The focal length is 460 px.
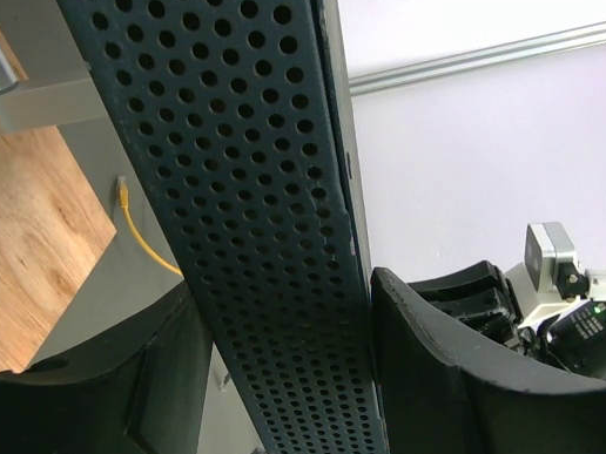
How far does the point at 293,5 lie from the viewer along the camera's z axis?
73 mm

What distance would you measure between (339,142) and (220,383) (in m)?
0.739

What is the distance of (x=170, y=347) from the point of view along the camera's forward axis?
95mm

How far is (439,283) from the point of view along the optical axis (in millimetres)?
390

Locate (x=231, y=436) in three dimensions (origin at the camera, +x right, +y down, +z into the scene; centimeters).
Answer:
(-12.1, 35.6, 77.6)

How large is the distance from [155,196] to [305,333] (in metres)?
0.053

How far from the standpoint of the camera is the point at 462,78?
933 millimetres

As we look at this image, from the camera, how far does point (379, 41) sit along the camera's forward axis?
2.947ft

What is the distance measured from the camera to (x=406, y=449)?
101 mm

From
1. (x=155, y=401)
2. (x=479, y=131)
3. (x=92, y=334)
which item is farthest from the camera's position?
(x=479, y=131)

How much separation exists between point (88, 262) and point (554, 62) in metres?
0.912

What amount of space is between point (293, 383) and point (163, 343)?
2.22 inches

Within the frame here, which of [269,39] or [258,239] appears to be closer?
[269,39]

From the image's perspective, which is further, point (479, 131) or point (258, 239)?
point (479, 131)

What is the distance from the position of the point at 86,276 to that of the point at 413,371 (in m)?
0.444

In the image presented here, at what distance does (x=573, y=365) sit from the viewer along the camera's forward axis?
37.1cm

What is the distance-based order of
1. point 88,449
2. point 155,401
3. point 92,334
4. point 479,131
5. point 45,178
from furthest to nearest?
point 479,131 > point 92,334 > point 45,178 > point 155,401 > point 88,449

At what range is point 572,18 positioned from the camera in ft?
2.822

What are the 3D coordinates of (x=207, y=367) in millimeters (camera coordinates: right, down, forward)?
(-28, 41, 132)

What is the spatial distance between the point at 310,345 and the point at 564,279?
278 mm

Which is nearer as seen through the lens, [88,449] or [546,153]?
[88,449]

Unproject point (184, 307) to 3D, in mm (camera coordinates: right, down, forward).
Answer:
(-28, 19, 108)

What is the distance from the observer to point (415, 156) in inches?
37.10
